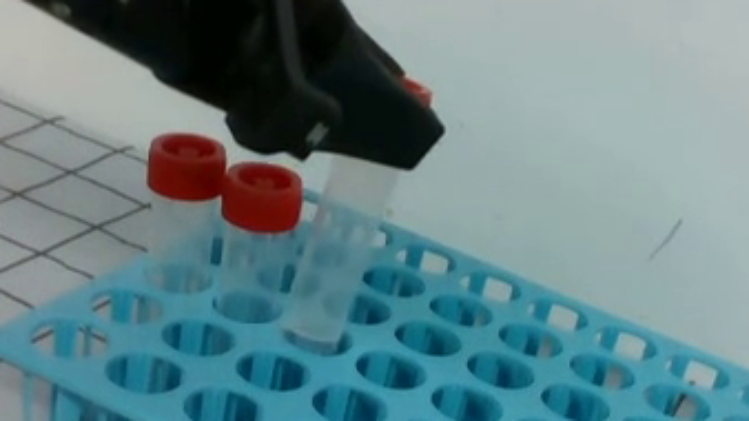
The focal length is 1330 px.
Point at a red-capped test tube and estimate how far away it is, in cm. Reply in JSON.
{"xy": [185, 165], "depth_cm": 49.2}
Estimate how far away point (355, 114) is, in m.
0.422
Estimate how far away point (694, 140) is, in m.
0.610
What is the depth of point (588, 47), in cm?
61.5
